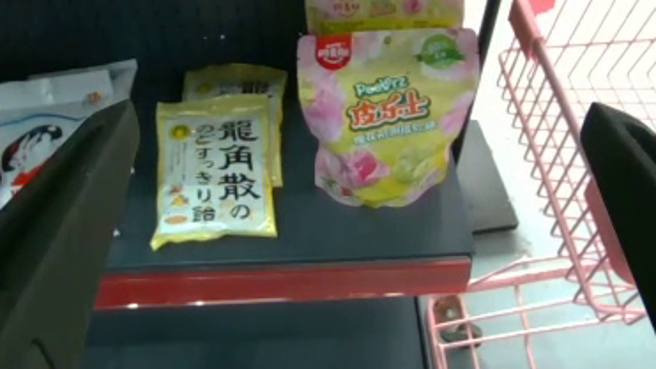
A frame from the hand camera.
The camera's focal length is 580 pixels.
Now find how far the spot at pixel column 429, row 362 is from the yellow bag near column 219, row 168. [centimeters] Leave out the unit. 54.2
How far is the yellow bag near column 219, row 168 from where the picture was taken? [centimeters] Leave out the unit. 64.0
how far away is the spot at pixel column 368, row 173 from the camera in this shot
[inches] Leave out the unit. 23.7
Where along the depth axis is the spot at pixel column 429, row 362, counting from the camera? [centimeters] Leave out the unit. 98.0
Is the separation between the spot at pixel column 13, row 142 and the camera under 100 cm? yes
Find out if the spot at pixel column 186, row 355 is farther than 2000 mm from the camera no
